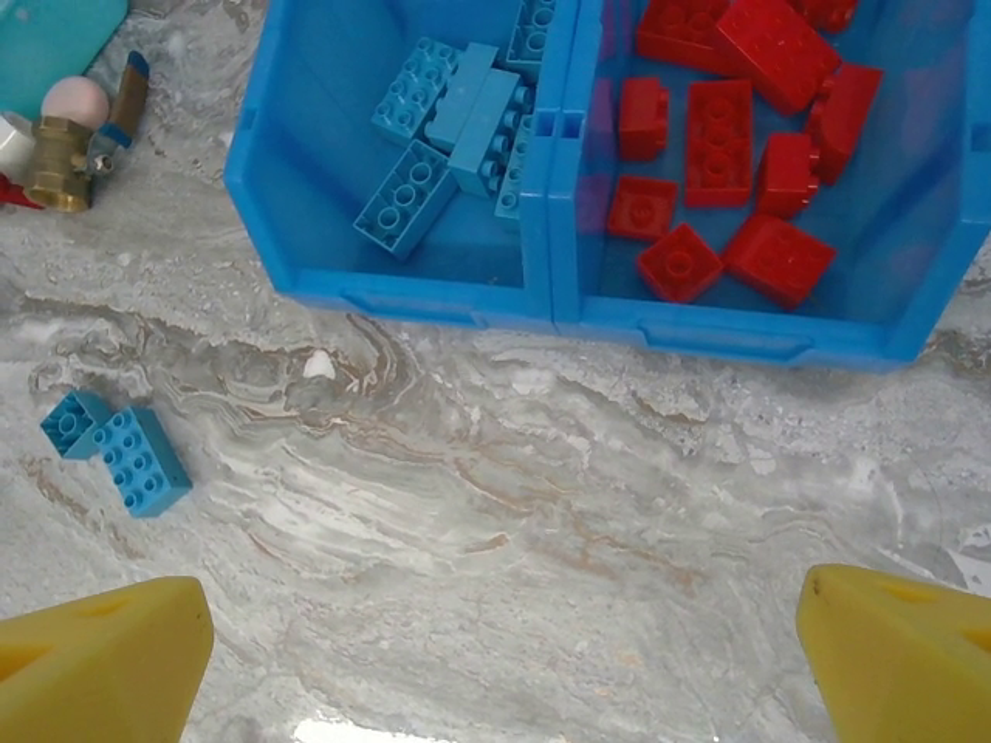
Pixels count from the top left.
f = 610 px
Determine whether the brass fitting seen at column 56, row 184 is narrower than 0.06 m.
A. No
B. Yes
B
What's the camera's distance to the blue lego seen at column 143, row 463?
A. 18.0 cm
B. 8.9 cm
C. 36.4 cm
C
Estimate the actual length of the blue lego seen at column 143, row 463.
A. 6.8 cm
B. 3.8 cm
A
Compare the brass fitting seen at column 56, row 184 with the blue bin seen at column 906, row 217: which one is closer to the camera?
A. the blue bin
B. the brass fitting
A
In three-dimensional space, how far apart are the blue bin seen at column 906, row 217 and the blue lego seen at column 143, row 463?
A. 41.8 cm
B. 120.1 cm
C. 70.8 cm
A
